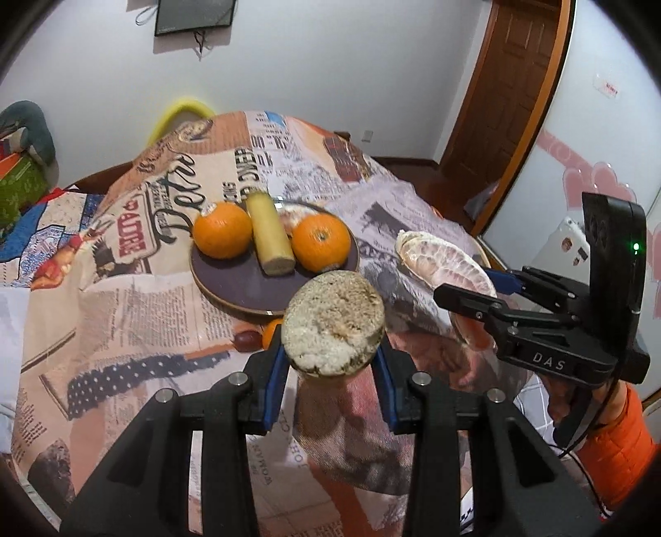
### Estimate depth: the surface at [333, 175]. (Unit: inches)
The camera is 18.8 inches from the surface at [333, 175].

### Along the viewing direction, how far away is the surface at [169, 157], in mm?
457 millimetres, roughly.

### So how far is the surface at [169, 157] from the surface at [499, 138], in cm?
It comes to 212.8 centimetres.

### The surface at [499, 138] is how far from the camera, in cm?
149.2 centimetres or so.

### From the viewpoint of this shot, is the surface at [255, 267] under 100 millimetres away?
No

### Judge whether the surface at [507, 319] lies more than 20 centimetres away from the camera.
No

